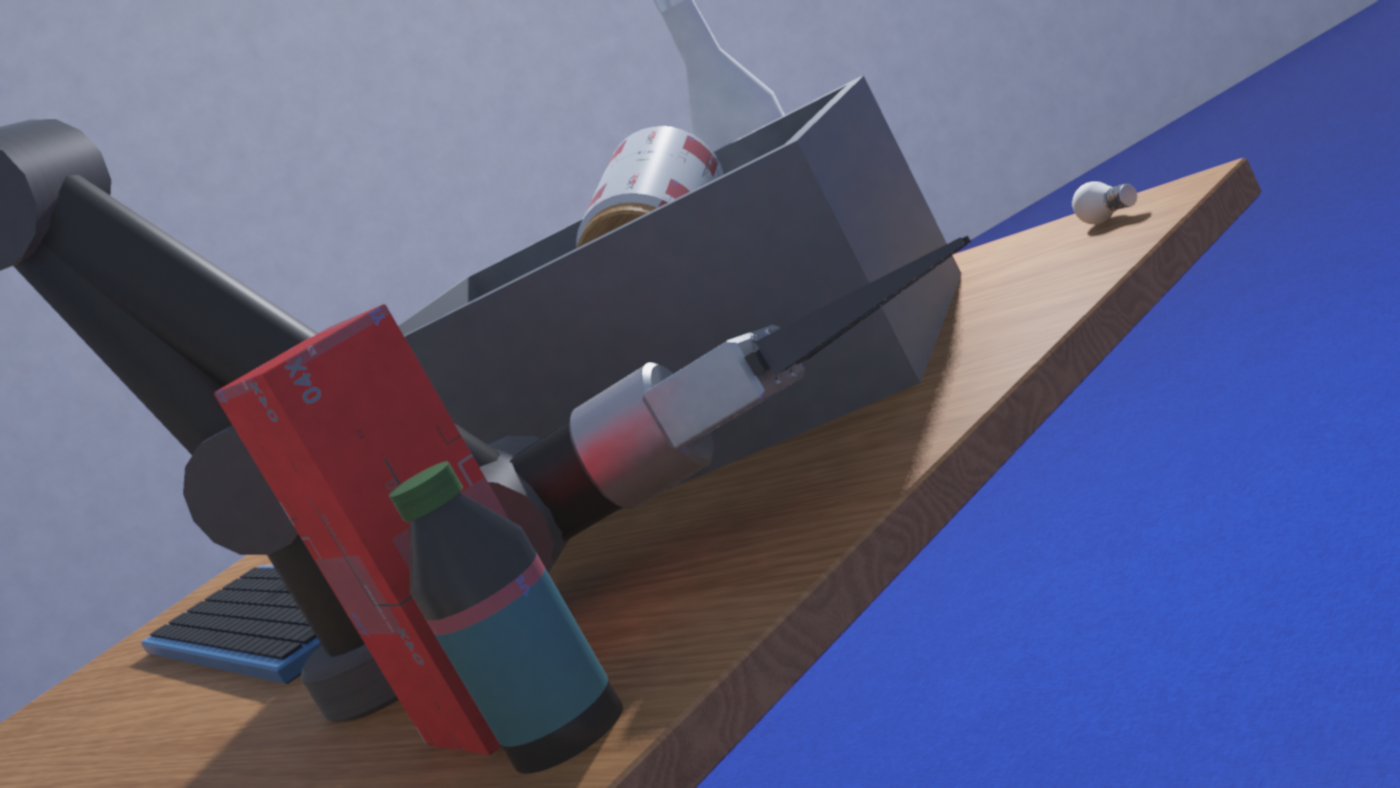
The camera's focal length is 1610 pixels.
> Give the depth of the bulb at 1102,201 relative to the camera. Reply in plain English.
The estimated depth of the bulb at 1102,201 from the camera is 114.0 centimeters.
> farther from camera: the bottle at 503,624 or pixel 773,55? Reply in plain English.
Ranking the bottle at 503,624 and pixel 773,55 by depth, the farther comes out as pixel 773,55.
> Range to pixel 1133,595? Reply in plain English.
The distance between the lens and pixel 1133,595 is 214.6 centimeters.
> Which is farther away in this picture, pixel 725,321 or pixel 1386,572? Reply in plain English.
Ranking pixel 725,321 and pixel 1386,572 by depth, the farther comes out as pixel 1386,572.
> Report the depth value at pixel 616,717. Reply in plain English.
Along the camera's viewing axis, pixel 616,717 is 72.8 centimeters out.
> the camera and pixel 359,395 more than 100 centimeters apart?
Nope.
